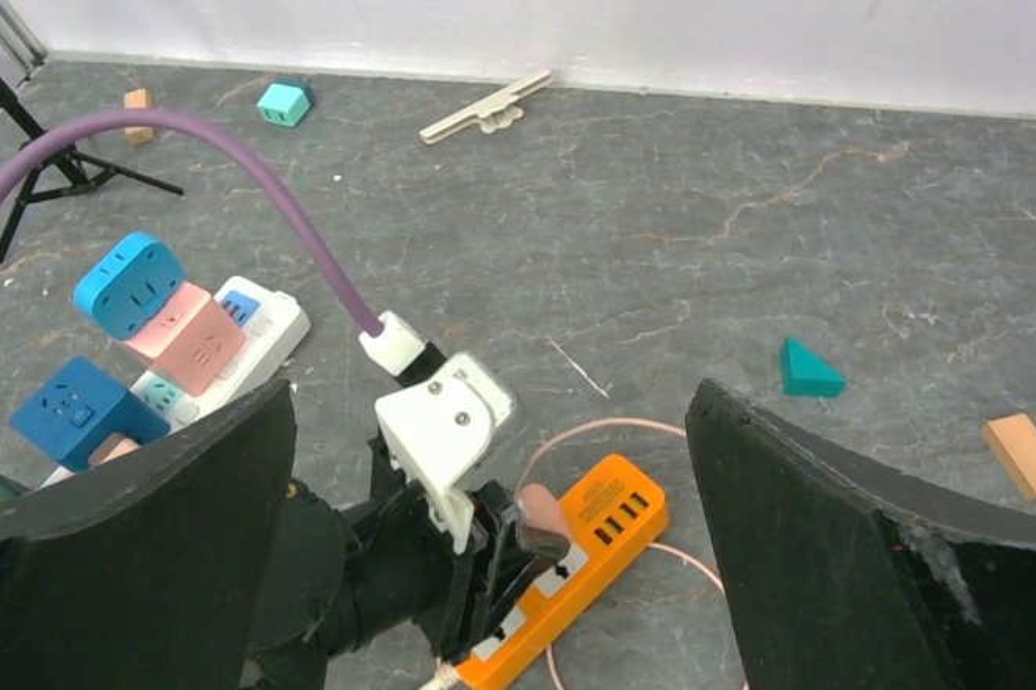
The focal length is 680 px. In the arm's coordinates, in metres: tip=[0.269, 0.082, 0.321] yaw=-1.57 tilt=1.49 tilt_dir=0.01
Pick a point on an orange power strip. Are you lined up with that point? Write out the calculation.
Orange power strip: at (615, 505)
Spot straight below the gripper: (564, 635)
Gap right in the image ≈ 0.036 m
Gap up in the image ≈ 0.068 m
Image right, in the arm's axes = (cos(yaw), sin(yaw)) = (cos(-1.57), sin(-1.57)) = (0.001, -1.000)
Image up, in the arm's axes = (-sin(yaw), cos(yaw)) = (1.000, 0.001)
Move = gap right * image right + gap up * image up = 0.036 * (0.001, -1.000) + 0.068 * (1.000, 0.001) = (0.068, -0.036) m
New position = tip + move = (0.269, 0.082) + (0.068, -0.036) = (0.337, 0.046) m
Distance to move = sqrt(0.068^2 + (-0.036)^2) = 0.077 m
Lined up (within 0.02 m)? 0.077 >= 0.02, so no
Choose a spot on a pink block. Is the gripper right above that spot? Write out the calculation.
Pink block: at (185, 344)
Spot straight below the gripper: (564, 635)
Gap right in the image ≈ -0.249 m
Gap up in the image ≈ 0.178 m
Image right, in the arm's axes = (cos(yaw), sin(yaw)) = (cos(-1.57), sin(-1.57)) = (0.001, -1.000)
Image up, in the arm's axes = (-sin(yaw), cos(yaw)) = (1.000, 0.001)
Move = gap right * image right + gap up * image up = -0.249 * (0.001, -1.000) + 0.178 * (1.000, 0.001) = (0.178, 0.249) m
New position = tip + move = (0.269, 0.082) + (0.178, 0.249) = (0.447, 0.331) m
Distance to move = sqrt(0.178^2 + 0.249^2) = 0.306 m
Lined up (within 0.02 m)? 0.306 >= 0.02, so no
